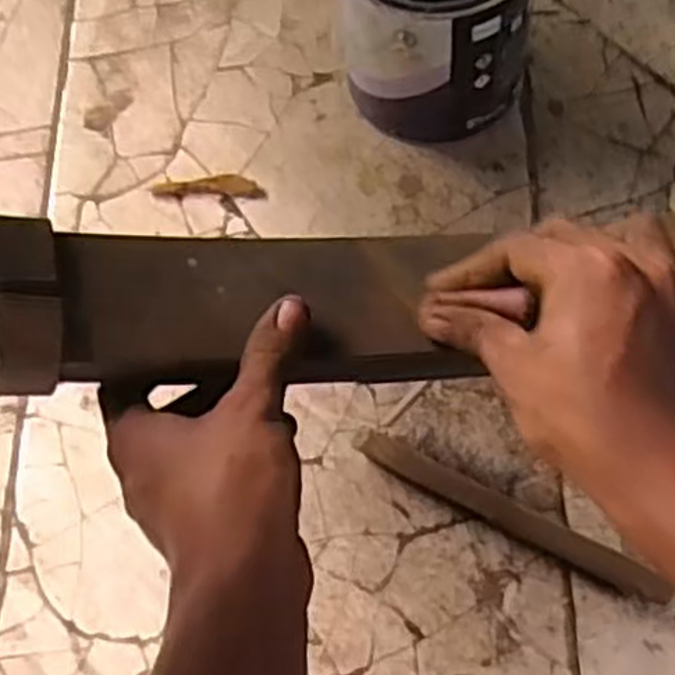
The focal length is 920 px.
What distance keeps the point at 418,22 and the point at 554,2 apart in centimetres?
22.8

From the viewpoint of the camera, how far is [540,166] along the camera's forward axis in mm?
750

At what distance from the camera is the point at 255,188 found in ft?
2.50

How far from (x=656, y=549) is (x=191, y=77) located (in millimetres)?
623

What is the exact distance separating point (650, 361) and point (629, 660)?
0.33 m

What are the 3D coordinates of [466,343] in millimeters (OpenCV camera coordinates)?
(58, 3, 408)

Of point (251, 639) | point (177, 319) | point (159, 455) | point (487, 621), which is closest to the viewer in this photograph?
point (251, 639)

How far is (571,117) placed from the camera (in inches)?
30.04

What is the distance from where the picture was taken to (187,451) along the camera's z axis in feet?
1.18

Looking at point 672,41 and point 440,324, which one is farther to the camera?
point 672,41

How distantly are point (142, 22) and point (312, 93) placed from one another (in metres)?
0.17

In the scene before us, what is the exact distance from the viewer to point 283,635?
1.057 ft

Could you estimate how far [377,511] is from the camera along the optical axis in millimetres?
661

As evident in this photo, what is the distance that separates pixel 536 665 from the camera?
607 millimetres

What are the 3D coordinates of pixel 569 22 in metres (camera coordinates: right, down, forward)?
(0.200, -0.271, 0.792)

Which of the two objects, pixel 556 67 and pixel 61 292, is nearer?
pixel 61 292

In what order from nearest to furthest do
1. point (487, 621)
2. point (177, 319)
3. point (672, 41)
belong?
point (177, 319), point (487, 621), point (672, 41)

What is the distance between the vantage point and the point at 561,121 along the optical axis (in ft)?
2.50

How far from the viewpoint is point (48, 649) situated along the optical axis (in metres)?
0.65

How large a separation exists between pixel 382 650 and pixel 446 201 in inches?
13.75

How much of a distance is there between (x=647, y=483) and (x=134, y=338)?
8.65 inches

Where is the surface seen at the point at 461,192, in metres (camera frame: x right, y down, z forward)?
(0.100, -0.117, 0.745)

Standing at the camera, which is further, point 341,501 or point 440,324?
point 341,501
